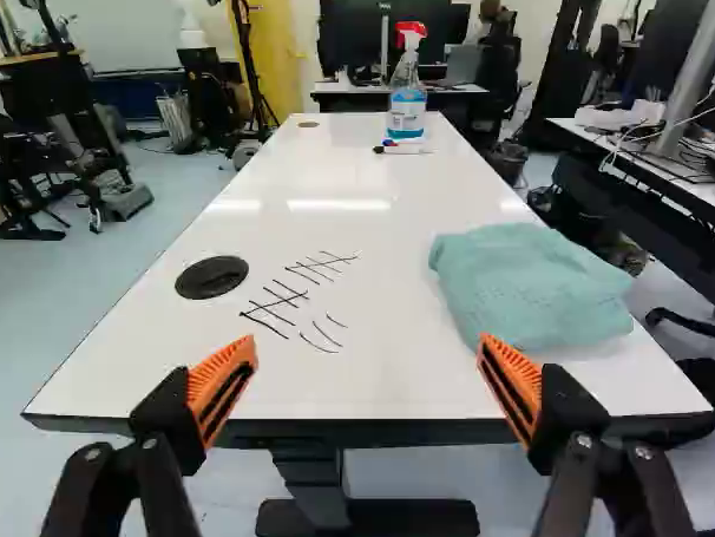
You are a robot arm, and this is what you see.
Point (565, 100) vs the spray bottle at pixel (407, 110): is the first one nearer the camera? No.
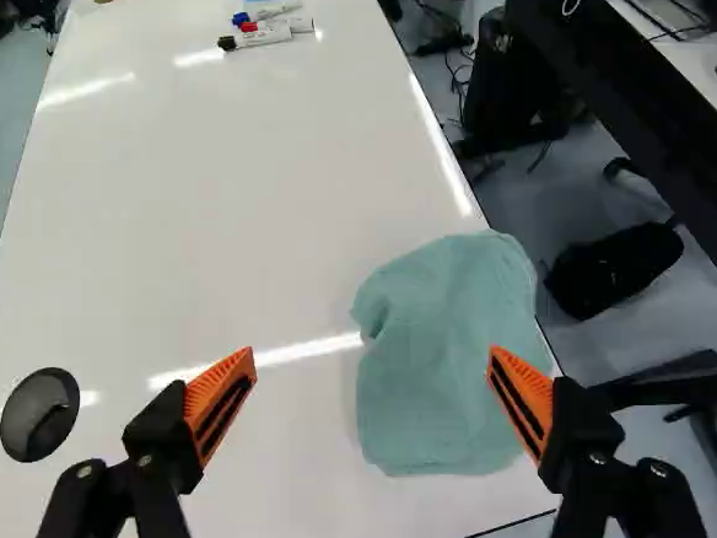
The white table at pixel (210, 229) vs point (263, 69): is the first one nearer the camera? Yes.
